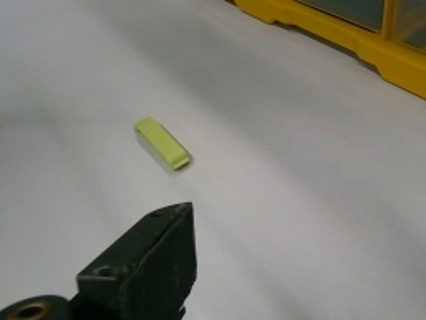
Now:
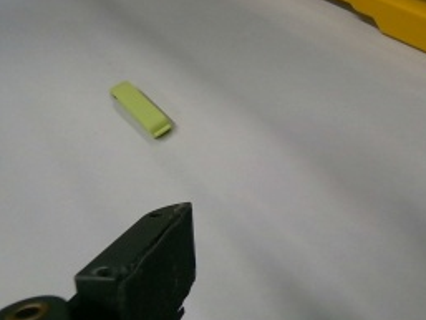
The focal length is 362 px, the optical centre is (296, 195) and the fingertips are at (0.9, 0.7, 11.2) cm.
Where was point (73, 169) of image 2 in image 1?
[97, 195]
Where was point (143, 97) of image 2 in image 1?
[164, 132]
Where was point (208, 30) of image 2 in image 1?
[226, 72]
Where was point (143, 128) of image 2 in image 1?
[163, 160]
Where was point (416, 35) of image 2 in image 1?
[415, 83]
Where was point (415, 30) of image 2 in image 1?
[413, 79]
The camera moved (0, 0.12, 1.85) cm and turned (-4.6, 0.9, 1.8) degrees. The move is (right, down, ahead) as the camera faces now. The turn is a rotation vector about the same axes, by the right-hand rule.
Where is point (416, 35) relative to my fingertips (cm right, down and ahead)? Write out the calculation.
Same point in image 1: (415, 83)
Lens distortion: small, but the parallax is too slight for a reliable depth
Depth by eye ≈ 23.8 cm
Right of the camera = (x − centre x) × depth ÷ focal length = (416 − 296) × 23.8 ÷ 362 = 7.9 cm
Down from the camera = (y − centre y) × depth ÷ focal length = (35 − 195) × 23.8 ÷ 362 = -10.5 cm
From the fingertips = (right, down, depth) − fingertips = (7.9, -10.5, 23.8) − (0.9, 0.7, 11.2) = (7.0, -11.2, 12.6) cm
Would closing now pinch that exact spot? no
